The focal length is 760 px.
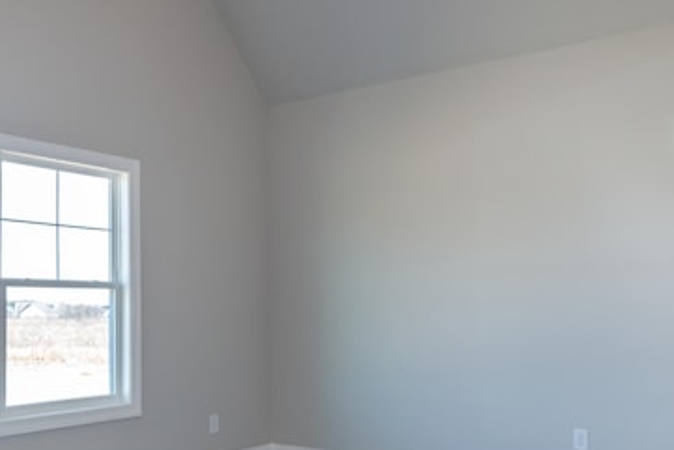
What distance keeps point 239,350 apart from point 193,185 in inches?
49.1

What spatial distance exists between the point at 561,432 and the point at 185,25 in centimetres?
357

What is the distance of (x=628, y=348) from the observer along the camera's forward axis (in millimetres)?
4378

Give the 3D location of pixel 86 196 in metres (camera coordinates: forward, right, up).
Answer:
(4.50, -1.51, 0.17)

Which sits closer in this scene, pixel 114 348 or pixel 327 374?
pixel 114 348

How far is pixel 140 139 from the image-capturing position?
4.76 metres

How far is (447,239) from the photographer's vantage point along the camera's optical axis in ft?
16.6

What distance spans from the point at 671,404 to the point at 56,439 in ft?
11.2

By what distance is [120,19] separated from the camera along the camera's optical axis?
469 centimetres

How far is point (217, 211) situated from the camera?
17.6 ft

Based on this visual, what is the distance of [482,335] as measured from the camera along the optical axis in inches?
190

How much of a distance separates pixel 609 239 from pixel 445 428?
5.15 feet

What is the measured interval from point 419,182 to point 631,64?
57.7 inches

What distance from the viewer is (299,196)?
5.74m

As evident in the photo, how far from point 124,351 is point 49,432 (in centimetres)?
70

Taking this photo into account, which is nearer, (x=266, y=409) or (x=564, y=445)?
(x=564, y=445)

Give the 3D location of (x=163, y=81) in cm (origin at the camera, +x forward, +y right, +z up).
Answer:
(497, -114, 94)

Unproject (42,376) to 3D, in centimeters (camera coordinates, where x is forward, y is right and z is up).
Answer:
(413, -166, -85)

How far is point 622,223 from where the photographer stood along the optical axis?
4.47 metres

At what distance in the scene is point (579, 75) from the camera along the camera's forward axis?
4.68 metres

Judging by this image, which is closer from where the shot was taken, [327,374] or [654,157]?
[654,157]
